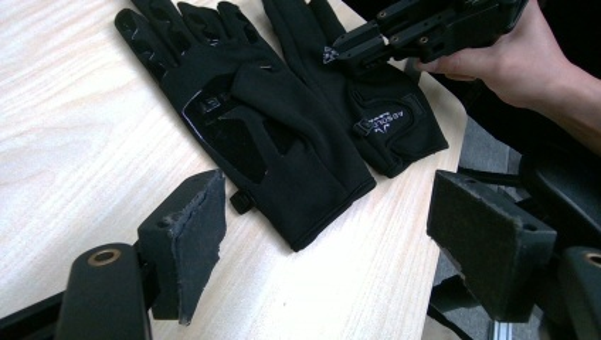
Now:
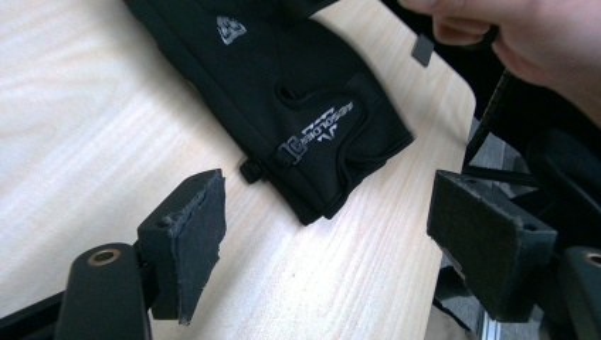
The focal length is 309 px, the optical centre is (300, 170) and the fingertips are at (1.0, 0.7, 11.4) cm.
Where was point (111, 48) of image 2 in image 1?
[108, 92]
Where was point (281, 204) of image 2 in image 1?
[271, 234]
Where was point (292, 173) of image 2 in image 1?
[281, 203]
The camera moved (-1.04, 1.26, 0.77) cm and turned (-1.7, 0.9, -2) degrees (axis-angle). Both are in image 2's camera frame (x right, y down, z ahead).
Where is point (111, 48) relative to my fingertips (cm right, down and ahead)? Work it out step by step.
Same point in image 1: (108, 92)
Lens distortion: small
With the camera's turn undone = (108, 92) rotated by (1.7, -0.9, 2) degrees = (103, 74)
Shift in y = 74 - 48 = 26 px
Pixels from centre = 74 - 170 = -96 px
Depth = (focal length · move down - pixels from centre · move ahead) / shift = (309 · 1.26 - (-96) · 0.77) / 26 = (389.34 - (-73.92)) / 26 = 463.26 / 26 = 17.8 cm
Right of the camera ≈ -11.1 cm
Down from the camera ≈ -7.1 cm
Offset = (right, down, depth) - fingertips = (-11.1, -7.1, 17.8) - (1.0, 0.7, 11.4) = (-12.1, -7.8, 6.4) cm
Between the fingers? no
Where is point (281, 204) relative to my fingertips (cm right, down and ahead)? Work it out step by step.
Same point in image 1: (271, 234)
Lens distortion: small
With the camera's turn undone = (271, 234) rotated by (1.7, -0.9, 2) degrees = (264, 223)
Shift in y = 223 - 204 = 19 px
Pixels from centre = 223 - 170 = 53 px
Depth = (focal length · move down - pixels from centre · move ahead) / shift = (309 · 1.26 - 53 · 0.77) / 19 = (389.34 - 40.81) / 19 = 348.53 / 19 = 18.3 cm
Right of the camera = (x - centre x) · depth / focal length = (281 - 300) · 18.3 / 309 = -1.1 cm
Down from the camera = (y - centre y) · depth / focal length = (204 - 170) · 18.3 / 309 = 2.0 cm
Offset = (right, down, depth) - fingertips = (-1.1, 2.0, 18.3) - (1.0, 0.7, 11.4) = (-2.1, 1.3, 6.9) cm
Between the fingers? no
